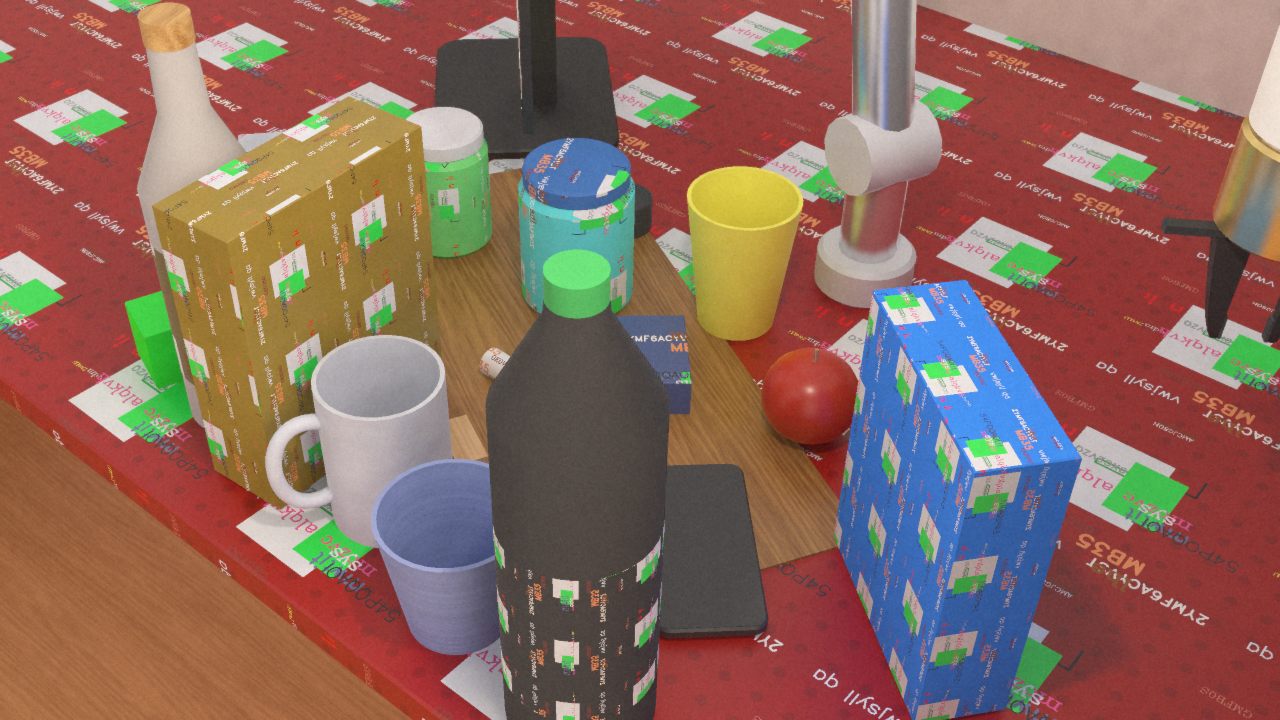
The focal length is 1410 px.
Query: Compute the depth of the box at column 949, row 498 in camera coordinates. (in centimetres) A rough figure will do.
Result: about 72 cm
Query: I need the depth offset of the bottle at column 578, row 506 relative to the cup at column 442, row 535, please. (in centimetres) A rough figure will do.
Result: about -22 cm
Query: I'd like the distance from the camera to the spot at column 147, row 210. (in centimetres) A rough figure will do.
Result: about 88 cm
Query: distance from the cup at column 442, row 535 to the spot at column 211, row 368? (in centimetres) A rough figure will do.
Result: about 18 cm
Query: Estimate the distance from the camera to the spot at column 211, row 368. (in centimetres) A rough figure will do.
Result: about 88 cm
